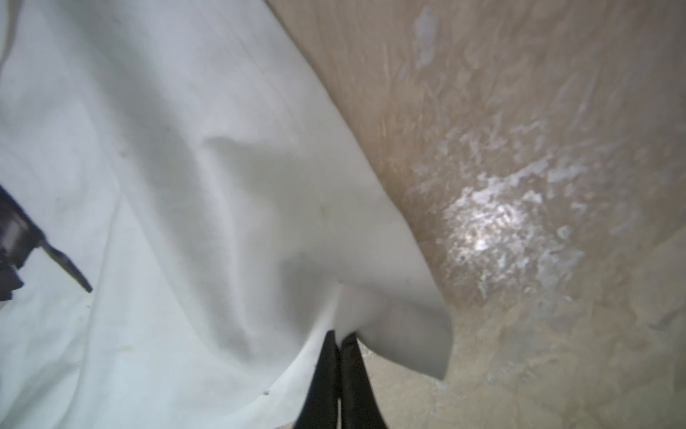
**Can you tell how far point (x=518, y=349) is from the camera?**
97 millimeters

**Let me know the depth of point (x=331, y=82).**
87 millimeters

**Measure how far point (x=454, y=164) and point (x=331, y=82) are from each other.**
52 millimeters

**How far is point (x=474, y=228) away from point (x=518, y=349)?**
52 millimeters

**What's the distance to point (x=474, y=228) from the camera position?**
89 millimeters

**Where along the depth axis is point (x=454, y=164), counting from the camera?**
85 millimeters

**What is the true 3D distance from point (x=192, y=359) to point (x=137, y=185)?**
90 millimeters

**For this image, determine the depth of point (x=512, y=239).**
87 millimeters

